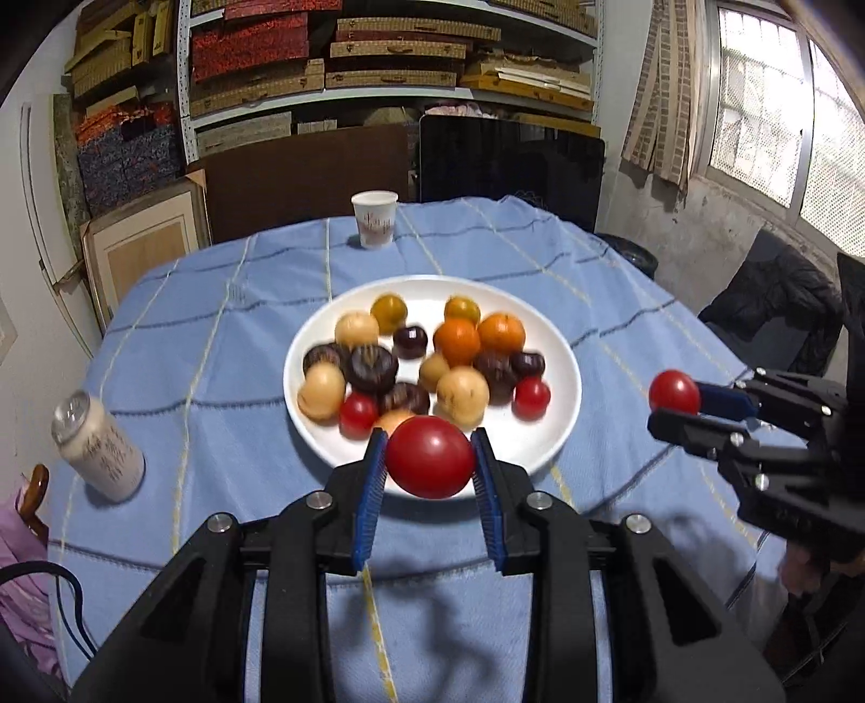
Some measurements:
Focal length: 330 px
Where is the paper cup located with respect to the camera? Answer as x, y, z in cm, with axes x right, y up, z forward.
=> (-8.0, 22.3, 45.5)
